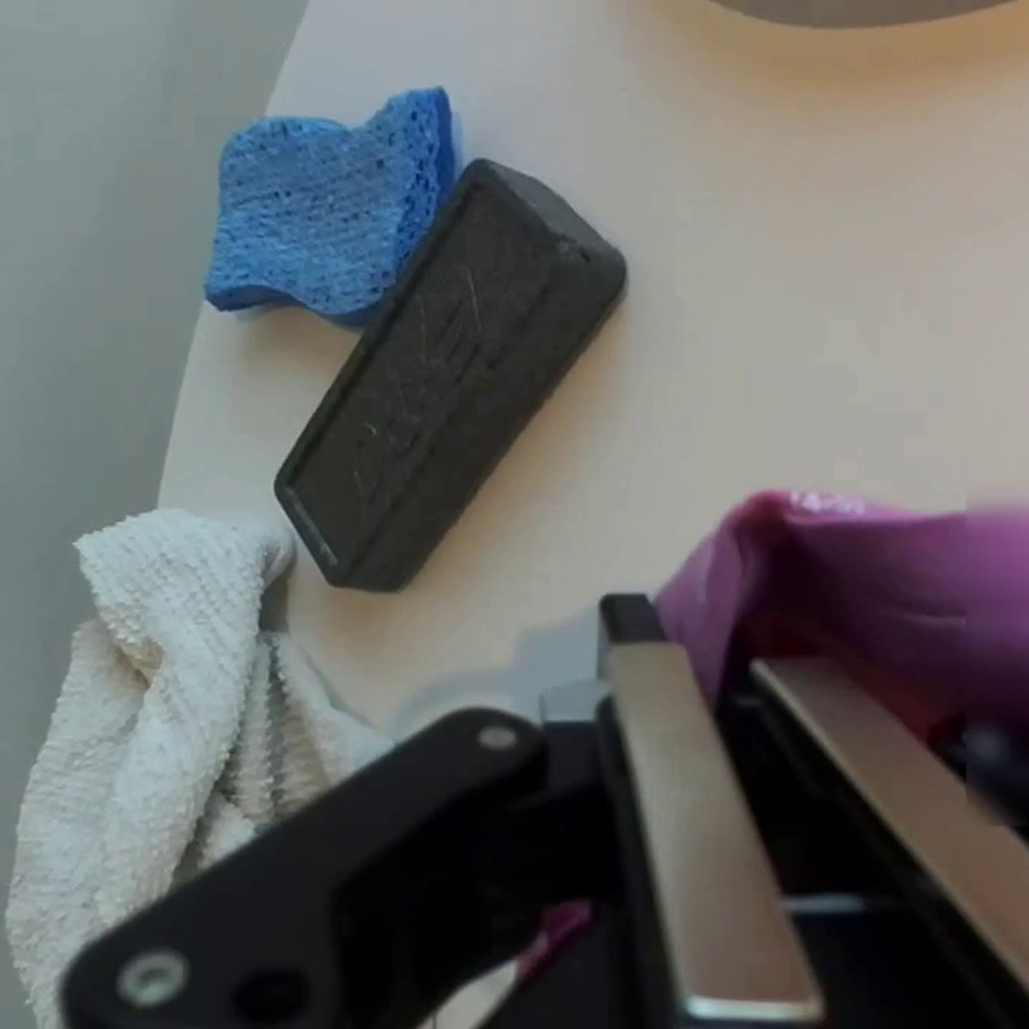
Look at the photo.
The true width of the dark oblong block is 6cm.
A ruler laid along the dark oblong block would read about 13cm.
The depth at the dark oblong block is 29cm.
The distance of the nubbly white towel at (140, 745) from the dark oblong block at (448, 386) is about 15cm.
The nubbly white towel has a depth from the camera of 32cm.
